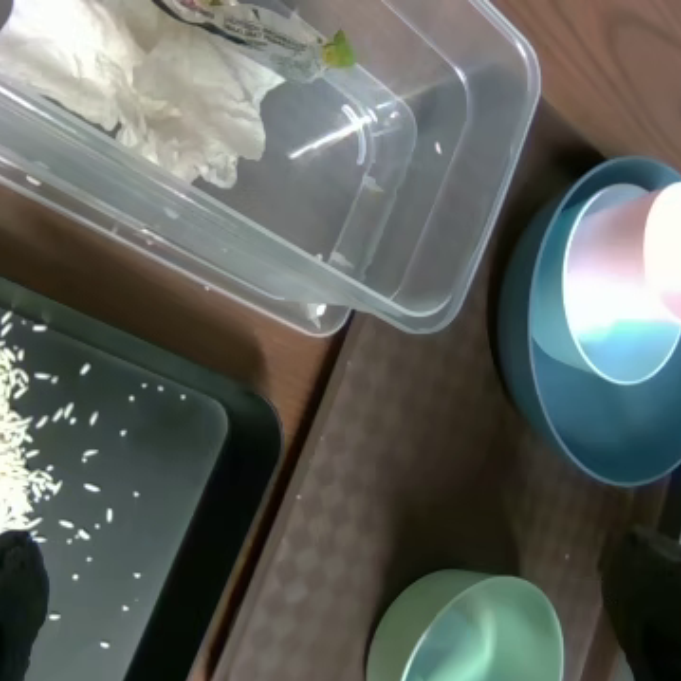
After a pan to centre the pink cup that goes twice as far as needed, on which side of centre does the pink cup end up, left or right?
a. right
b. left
b
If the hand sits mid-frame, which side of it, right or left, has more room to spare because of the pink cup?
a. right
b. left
b
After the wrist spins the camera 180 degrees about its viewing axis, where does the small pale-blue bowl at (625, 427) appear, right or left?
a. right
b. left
b
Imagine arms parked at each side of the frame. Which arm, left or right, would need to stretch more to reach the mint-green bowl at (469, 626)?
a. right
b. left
b
